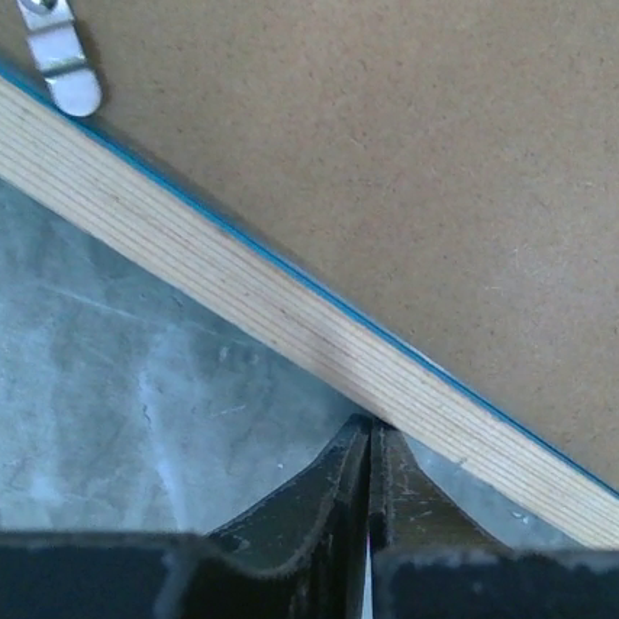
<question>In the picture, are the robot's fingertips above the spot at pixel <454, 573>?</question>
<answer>Yes.</answer>
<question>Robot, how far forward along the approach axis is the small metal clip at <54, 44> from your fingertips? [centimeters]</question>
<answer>Approximately 3cm.</answer>
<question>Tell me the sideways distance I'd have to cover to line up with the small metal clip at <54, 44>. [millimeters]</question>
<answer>Left by 54mm.</answer>
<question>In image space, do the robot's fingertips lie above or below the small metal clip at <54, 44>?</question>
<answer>Below.</answer>
